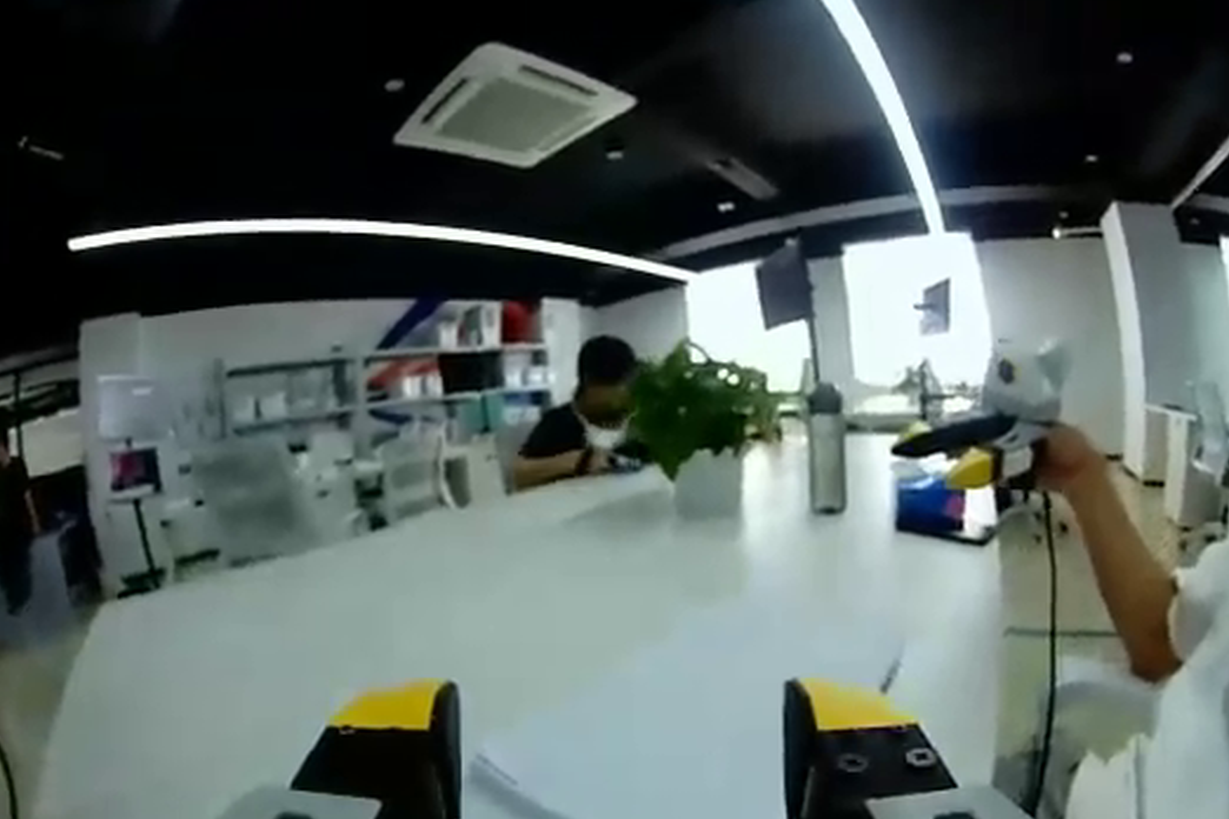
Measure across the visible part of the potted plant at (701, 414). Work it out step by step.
Actual size: about 24.2 cm
Edge pixels: (671, 476), (727, 362)
Apparent size = sqrt((727 - 671)^2 + (476 - 362)^2) = 127 px
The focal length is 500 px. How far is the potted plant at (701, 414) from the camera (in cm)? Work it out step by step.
Distance = focal length * actual size / apparent size = 500 * 24.2 / 127 = 95.3 cm
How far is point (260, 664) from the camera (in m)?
0.45
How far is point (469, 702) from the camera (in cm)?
40.0
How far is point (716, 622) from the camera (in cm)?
50.7
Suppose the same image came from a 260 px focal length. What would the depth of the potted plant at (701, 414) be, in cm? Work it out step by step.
Distance = focal length * actual size / apparent size = 260 * 24.2 / 127 = 49.5 cm
